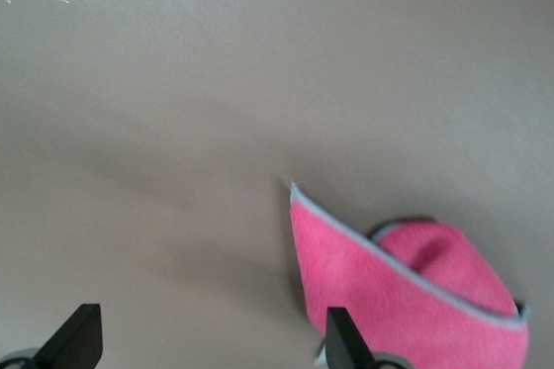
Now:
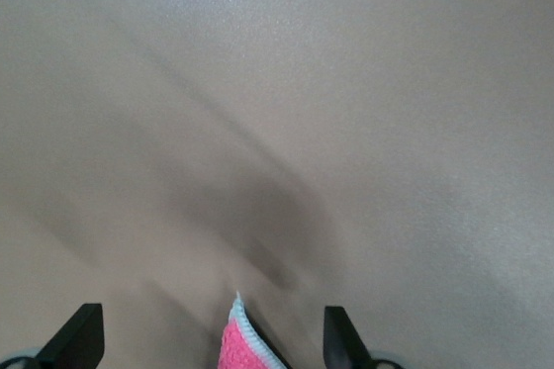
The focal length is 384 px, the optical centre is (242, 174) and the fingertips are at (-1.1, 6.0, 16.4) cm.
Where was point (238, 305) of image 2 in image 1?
[295, 190]
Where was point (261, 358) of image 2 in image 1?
[321, 217]
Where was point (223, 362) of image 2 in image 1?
[296, 230]
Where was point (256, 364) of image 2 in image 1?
[319, 222]
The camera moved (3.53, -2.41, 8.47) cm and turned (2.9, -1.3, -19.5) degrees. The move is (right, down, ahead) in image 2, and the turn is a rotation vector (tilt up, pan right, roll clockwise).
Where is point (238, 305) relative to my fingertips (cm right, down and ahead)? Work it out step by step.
Match in image 1: (295, 190)
Lens distortion: small
Without the rotation = (295, 190) rotated by (-2.9, 1.3, 19.5) degrees = (292, 228)
Disparity in y = 228 - 305 = -77 px
Pixels from centre = 228 - 174 = 54 px
Depth = (focal length * move down - pixels from centre * move ahead) / disparity = (384 * (-2.41) - 54 * 8.47) / (-77) = (-925.44 - 457.38) / (-77) = -1382.82 / (-77) = 18.0 cm
Right of the camera = (x - centre x) * depth / focal length = (238 - 242) * 18.0 / 384 = -0.2 cm
Down from the camera = (y - centre y) * depth / focal length = (305 - 174) * 18.0 / 384 = 6.1 cm
Offset = (right, down, depth) - fingertips = (-0.2, 6.1, 18.0) - (-1.1, 6.0, 16.4) = (0.9, 0.1, 1.6) cm
Would closing now pinch that exact spot? maybe
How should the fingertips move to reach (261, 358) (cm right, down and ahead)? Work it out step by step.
Match in image 1: (321, 217)
Lens distortion: small
Without the rotation = (321, 217) rotated by (-2.9, 1.3, 19.5) degrees = (308, 262)
Disparity in y = 262 - 358 = -96 px
Pixels from centre = 262 - 174 = 88 px
Depth = (focal length * move down - pixels from centre * move ahead) / disparity = (384 * (-2.41) - 88 * 8.47) / (-96) = (-925.44 - 745.36) / (-96) = -1670.8 / (-96) = 17.4 cm
Right of the camera = (x - centre x) * depth / focal length = (261 - 242) * 17.4 / 384 = 0.9 cm
Down from the camera = (y - centre y) * depth / focal length = (358 - 174) * 17.4 / 384 = 8.3 cm
Offset = (right, down, depth) - fingertips = (0.9, 8.3, 17.4) - (-1.1, 6.0, 16.4) = (2.0, 2.3, 1.0) cm
Would closing now pinch that exact spot? no
